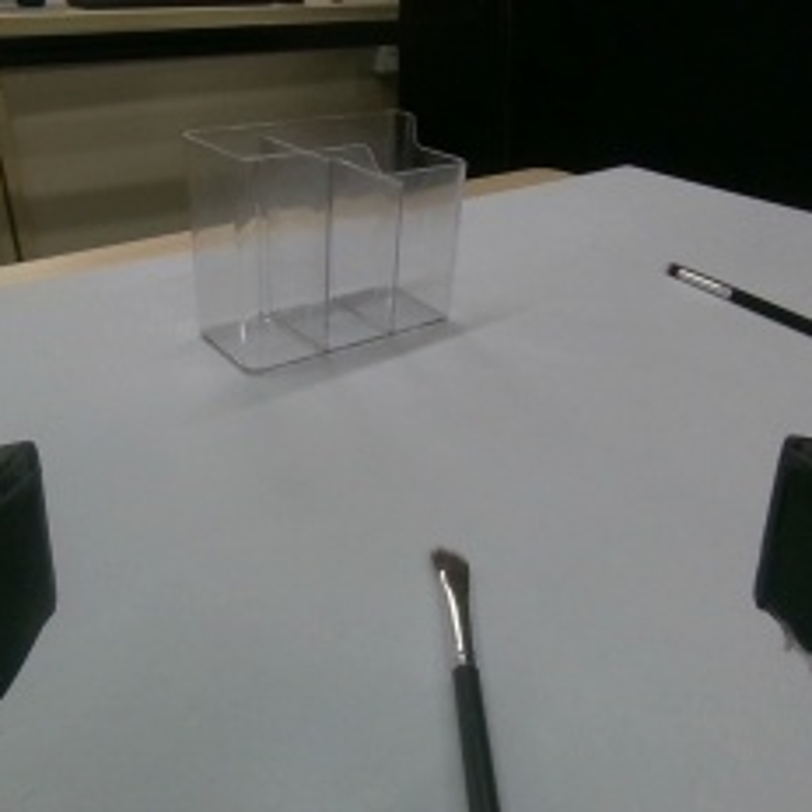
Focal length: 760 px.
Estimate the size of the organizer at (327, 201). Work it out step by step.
Real size: about 13.4 cm
Opposite edges: (192, 251), (458, 229)
Size in the image = sqrt((458 - 192)^2 + (251 - 229)^2) = 267 px
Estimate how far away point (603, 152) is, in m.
1.38
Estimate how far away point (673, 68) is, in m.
1.21
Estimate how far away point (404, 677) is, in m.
0.21
